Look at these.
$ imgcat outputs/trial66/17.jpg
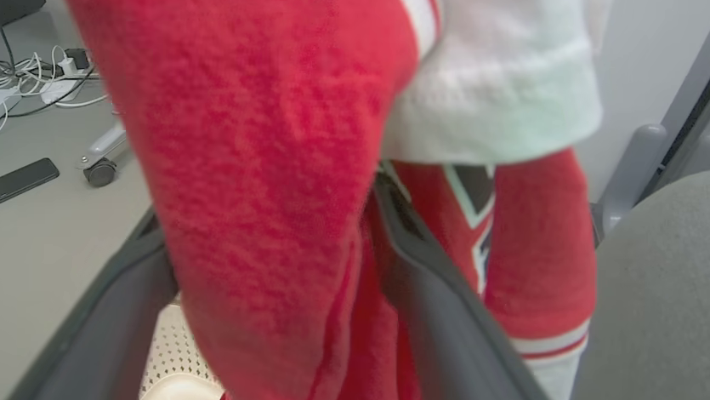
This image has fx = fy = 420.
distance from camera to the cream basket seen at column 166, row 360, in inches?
20.1 inches
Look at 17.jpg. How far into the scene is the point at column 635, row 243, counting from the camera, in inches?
17.0 inches
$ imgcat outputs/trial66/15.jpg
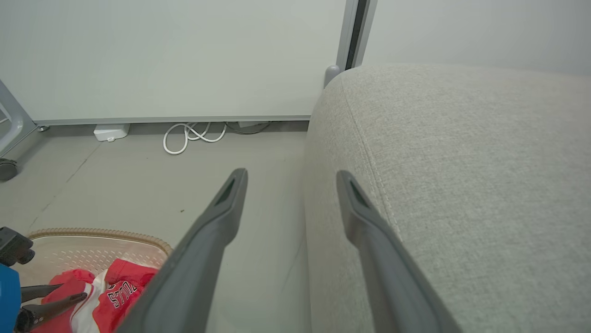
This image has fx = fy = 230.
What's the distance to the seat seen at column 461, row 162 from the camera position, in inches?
7.1 inches
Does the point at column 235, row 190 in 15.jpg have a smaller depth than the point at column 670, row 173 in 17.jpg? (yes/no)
Yes
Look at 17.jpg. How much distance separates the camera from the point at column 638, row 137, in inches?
26.0 inches
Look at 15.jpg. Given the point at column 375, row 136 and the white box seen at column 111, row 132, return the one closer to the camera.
The point at column 375, row 136
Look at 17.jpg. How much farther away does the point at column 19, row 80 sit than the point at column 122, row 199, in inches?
12.4 inches
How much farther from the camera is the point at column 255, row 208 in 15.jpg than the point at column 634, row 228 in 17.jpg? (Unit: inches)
4.5 inches
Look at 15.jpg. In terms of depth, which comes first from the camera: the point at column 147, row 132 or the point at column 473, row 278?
The point at column 473, row 278
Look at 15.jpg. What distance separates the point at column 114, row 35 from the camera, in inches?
20.5 inches
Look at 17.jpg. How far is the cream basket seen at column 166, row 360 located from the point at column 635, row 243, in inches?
20.9 inches
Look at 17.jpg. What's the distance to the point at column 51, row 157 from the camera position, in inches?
34.0 inches
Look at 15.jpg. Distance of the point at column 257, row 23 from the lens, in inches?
21.0 inches
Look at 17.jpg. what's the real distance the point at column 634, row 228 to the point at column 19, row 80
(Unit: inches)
59.5 inches
